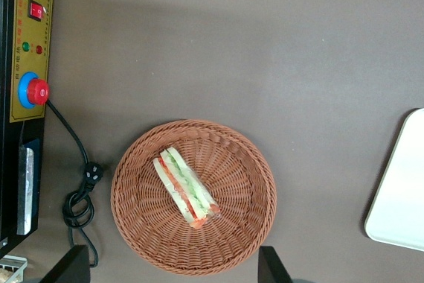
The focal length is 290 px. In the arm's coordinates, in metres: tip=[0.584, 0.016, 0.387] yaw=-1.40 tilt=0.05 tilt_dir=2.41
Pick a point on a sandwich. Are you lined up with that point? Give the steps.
Sandwich: at (185, 187)
Spot straight below the gripper: (198, 145)
Gap right in the image ≈ -0.019 m
Gap up in the image ≈ -0.056 m
Image right, in the arm's axes = (cos(yaw), sin(yaw)) = (cos(-1.40), sin(-1.40)) = (0.170, -0.985)
Image up, in the arm's axes = (-sin(yaw), cos(yaw)) = (0.985, 0.170)
Move = gap right · image right + gap up · image up = -0.019 · (0.170, -0.985) + (-0.056) · (0.985, 0.170) = (-0.058, 0.009) m
Goal = tip + move = (0.584, 0.016) + (-0.058, 0.009) = (0.526, 0.025) m
Length of the move = √((-0.058)² + 0.009²) = 0.059 m
Lined up (within 0.02 m)? 0.059 ≥ 0.02, so no
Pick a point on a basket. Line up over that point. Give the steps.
Basket: at (240, 229)
Spot straight below the gripper: (198, 145)
Gap right in the image ≈ 0.082 m
Gap up in the image ≈ -0.164 m
Image right, in the arm's axes = (cos(yaw), sin(yaw)) = (cos(-1.40), sin(-1.40)) = (0.170, -0.985)
Image up, in the arm's axes = (-sin(yaw), cos(yaw)) = (0.985, 0.170)
Move = gap right · image right + gap up · image up = 0.082 · (0.170, -0.985) + (-0.164) · (0.985, 0.170) = (-0.148, -0.109) m
Goal = tip + move = (0.584, 0.016) + (-0.148, -0.109) = (0.436, -0.093) m
Length of the move = √((-0.148)² + (-0.109)²) = 0.184 m
Already lined up (within 0.02 m)? 0.184 ≥ 0.02, so no
